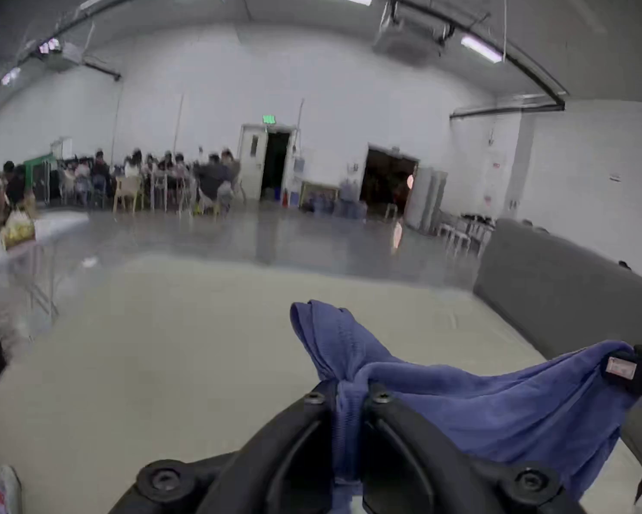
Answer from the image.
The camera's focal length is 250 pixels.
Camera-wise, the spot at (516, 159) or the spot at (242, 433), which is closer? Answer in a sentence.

From the camera's viewpoint, the closer of the spot at (516, 159) and the spot at (242, 433) is the spot at (242, 433).

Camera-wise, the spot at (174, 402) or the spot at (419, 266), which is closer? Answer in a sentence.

From the camera's viewpoint, the closer of the spot at (174, 402) and the spot at (419, 266) is the spot at (174, 402).

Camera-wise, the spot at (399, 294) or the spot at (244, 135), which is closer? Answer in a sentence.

From the camera's viewpoint, the closer of the spot at (399, 294) and the spot at (244, 135) is the spot at (399, 294).

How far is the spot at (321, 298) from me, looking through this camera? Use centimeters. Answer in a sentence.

The spot at (321, 298) lies at roughly 101.7 cm from the camera.

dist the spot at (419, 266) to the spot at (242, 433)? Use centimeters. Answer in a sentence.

The spot at (242, 433) lies at a distance from the spot at (419, 266) of about 350.9 cm.

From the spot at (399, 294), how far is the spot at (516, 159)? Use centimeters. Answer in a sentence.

The vector from the spot at (399, 294) to the spot at (516, 159) has a length of 768.7 cm.

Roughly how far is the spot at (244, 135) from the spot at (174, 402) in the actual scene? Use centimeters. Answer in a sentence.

The estimated distance from the spot at (174, 402) to the spot at (244, 135) is 690.8 cm.

